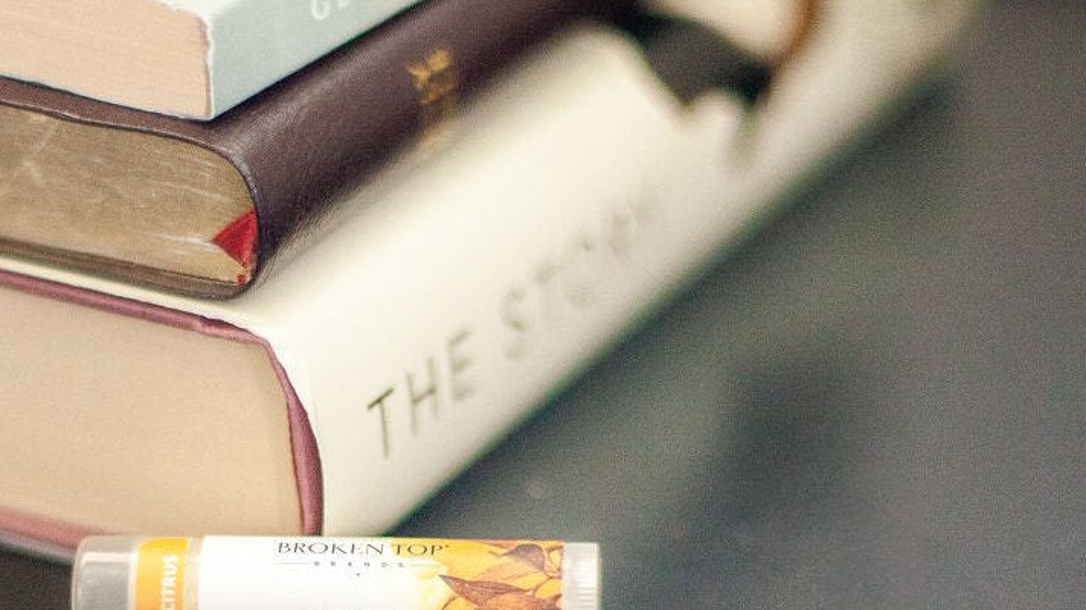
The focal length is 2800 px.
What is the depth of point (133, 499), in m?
0.390
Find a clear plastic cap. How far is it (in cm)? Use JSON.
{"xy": [113, 603], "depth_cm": 36.2}
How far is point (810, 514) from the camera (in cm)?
40.3
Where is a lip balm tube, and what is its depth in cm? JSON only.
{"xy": [334, 597], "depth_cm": 35.9}
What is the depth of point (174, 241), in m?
0.362
